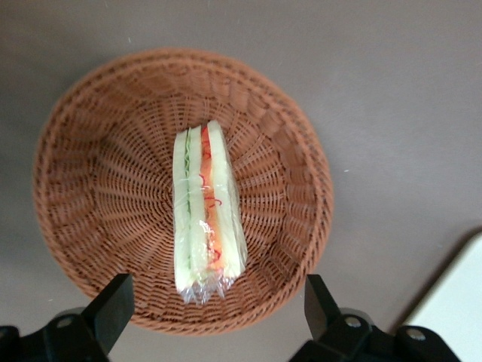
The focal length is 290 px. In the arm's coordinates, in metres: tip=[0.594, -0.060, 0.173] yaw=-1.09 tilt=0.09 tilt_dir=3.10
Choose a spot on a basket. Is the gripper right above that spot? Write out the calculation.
Basket: pixel (91, 166)
Where the gripper would land: (231, 228)
Gap right in the image ≈ -0.160 m
Gap up in the image ≈ 0.034 m
Image right, in the arm's axes = (cos(yaw), sin(yaw)) = (cos(-1.09), sin(-1.09)) = (0.462, -0.887)
Image up, in the arm's axes = (-sin(yaw), cos(yaw)) = (0.887, 0.462)
Move = gap right × image right + gap up × image up = -0.160 × (0.462, -0.887) + 0.034 × (0.887, 0.462) = (-0.044, 0.158) m
Target = tip + move = (0.594, -0.060) + (-0.044, 0.158) = (0.550, 0.098) m
Distance to move = √((-0.044)² + 0.158²) = 0.164 m
Lined up (within 0.02 m)? 0.164 ≥ 0.02, so no
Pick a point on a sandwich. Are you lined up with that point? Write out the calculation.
Sandwich: pixel (205, 211)
Where the gripper would land: (231, 228)
Gap right in the image ≈ -0.021 m
Gap up in the image ≈ 0.012 m
Image right, in the arm's axes = (cos(yaw), sin(yaw)) = (cos(-1.09), sin(-1.09)) = (0.462, -0.887)
Image up, in the arm's axes = (-sin(yaw), cos(yaw)) = (0.887, 0.462)
Move = gap right × image right + gap up × image up = -0.021 × (0.462, -0.887) + 0.012 × (0.887, 0.462) = (0.001, 0.024) m
Target = tip + move = (0.594, -0.060) + (0.001, 0.024) = (0.595, -0.036) m
Distance to move = √(0.001² + 0.024²) = 0.024 m
Lined up (within 0.02 m)? 0.024 ≥ 0.02, so no
